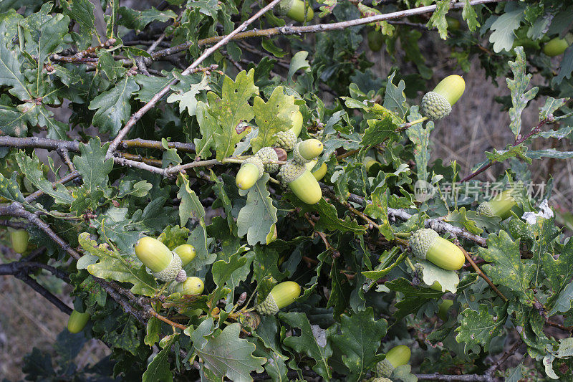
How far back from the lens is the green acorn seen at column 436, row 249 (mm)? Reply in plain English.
Close to 345 millimetres.
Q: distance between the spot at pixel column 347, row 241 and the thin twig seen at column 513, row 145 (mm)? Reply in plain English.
It comes to 120 millimetres.
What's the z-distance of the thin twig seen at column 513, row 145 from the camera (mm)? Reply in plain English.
Roughly 411 millimetres.
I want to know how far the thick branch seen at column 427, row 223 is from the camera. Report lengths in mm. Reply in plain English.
It's 370 millimetres away.
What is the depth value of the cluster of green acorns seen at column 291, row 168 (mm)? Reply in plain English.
It's roughly 337 millimetres from the lens.
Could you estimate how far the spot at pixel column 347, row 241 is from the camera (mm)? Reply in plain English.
Approximately 395 millimetres.
